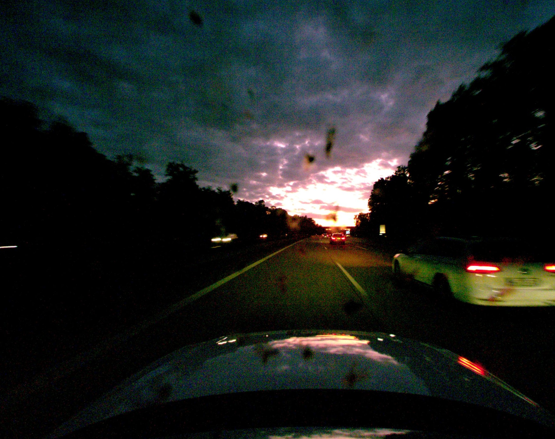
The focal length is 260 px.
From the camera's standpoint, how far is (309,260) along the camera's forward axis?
13932 millimetres

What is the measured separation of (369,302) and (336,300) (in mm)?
710

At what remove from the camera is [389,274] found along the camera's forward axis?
8.76 meters

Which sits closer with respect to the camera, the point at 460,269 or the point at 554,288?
the point at 554,288

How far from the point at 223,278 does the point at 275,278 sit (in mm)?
1723

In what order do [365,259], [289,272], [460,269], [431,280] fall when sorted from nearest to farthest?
[460,269] → [431,280] → [289,272] → [365,259]

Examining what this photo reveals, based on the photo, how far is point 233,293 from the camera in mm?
6595

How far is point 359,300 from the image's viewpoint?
5434 mm

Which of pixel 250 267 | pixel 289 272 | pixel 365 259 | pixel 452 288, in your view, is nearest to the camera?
pixel 452 288

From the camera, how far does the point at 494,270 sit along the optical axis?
11.7 ft

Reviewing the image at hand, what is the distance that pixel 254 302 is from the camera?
562 centimetres

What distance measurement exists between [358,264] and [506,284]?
8503 mm

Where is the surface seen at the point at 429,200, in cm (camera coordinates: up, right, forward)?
(476, 3768, 6132)

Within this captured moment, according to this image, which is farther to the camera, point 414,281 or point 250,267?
point 250,267

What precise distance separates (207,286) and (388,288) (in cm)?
506

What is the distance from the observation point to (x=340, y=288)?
22.4ft

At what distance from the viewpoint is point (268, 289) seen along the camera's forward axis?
6.97 metres

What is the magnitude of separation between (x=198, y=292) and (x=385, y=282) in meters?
5.28

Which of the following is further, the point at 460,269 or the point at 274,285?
the point at 274,285

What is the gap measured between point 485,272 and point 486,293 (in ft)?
1.02

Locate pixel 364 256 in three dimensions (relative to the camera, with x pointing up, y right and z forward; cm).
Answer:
(-226, 533, 1541)

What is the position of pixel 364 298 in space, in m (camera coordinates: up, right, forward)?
(-1.76, 1.97, 5.68)

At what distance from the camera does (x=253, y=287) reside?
23.9 ft
